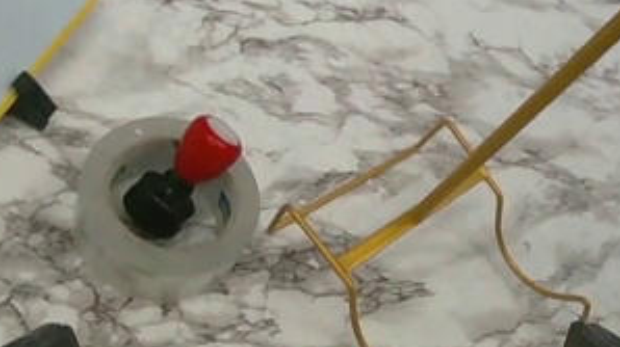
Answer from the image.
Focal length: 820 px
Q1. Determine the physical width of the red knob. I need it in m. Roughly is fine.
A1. approx. 0.04 metres

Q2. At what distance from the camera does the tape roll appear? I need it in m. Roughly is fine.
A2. approx. 0.48 metres

